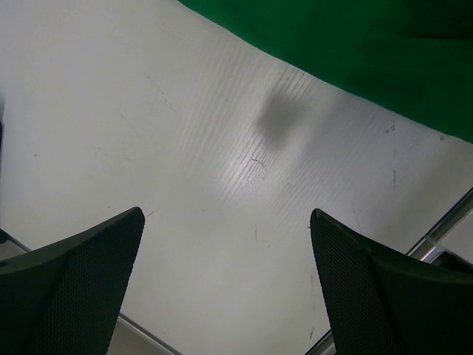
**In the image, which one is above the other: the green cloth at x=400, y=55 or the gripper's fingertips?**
The green cloth at x=400, y=55

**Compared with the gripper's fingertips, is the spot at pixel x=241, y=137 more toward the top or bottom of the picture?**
Top

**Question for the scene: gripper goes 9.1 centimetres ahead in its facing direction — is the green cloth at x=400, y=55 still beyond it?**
Yes

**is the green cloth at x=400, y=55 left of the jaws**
No

